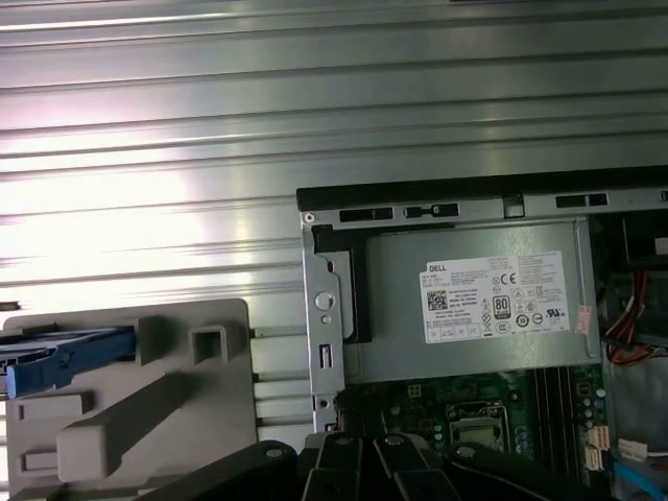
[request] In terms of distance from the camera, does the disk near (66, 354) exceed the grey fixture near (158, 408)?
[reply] No
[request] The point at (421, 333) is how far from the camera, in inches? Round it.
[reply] About 9 inches
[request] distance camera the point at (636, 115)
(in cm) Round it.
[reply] About 38 centimetres
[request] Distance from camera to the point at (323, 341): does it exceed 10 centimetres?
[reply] Yes
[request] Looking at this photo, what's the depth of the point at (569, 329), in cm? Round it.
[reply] About 22 centimetres
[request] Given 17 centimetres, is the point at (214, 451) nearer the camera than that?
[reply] No
